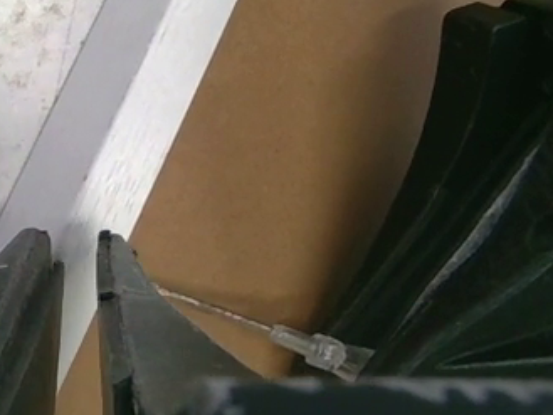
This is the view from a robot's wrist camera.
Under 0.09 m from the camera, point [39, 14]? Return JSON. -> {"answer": false}
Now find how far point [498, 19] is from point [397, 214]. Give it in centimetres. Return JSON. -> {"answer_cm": 5.9}
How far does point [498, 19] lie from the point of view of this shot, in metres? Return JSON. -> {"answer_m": 0.205}
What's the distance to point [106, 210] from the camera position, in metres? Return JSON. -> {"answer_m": 0.160}
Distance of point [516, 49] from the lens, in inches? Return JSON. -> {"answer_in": 8.1}
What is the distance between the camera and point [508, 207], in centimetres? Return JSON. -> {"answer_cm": 19.8}
